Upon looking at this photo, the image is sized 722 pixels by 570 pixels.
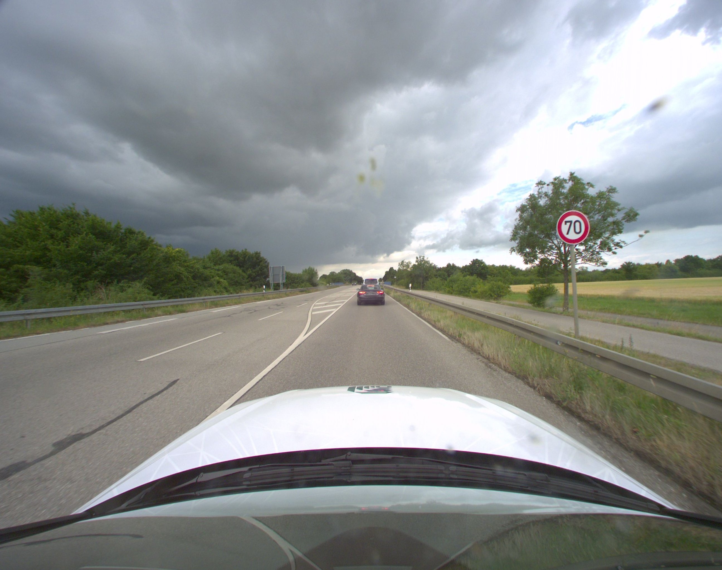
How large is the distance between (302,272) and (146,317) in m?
57.3

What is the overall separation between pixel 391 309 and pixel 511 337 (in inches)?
354

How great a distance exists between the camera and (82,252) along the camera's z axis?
16.7 meters

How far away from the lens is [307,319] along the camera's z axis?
11307 mm

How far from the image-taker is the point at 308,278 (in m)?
61.4

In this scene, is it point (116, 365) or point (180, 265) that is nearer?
point (116, 365)

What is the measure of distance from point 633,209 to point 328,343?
1314 centimetres

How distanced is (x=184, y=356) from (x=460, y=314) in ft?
26.3

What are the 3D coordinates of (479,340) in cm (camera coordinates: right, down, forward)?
(256, 128, 609)

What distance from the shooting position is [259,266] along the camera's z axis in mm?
47568

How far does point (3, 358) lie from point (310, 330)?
6.58m

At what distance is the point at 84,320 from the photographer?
36.0 ft

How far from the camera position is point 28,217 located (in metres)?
17.9

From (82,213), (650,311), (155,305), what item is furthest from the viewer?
(82,213)

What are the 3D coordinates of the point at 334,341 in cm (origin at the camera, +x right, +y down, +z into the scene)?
(-82, 148, 702)

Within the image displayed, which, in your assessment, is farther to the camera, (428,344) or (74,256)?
(74,256)

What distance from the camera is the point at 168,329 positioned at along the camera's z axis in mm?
9140

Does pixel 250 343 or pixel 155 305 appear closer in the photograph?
pixel 250 343

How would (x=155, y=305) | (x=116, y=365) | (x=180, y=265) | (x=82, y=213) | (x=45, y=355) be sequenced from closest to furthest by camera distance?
(x=116, y=365), (x=45, y=355), (x=155, y=305), (x=82, y=213), (x=180, y=265)

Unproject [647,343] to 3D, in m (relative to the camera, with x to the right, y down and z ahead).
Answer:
(6.81, 1.45, 6.54)

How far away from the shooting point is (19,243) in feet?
57.4

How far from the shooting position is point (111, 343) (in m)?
7.03

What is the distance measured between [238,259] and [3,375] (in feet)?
155
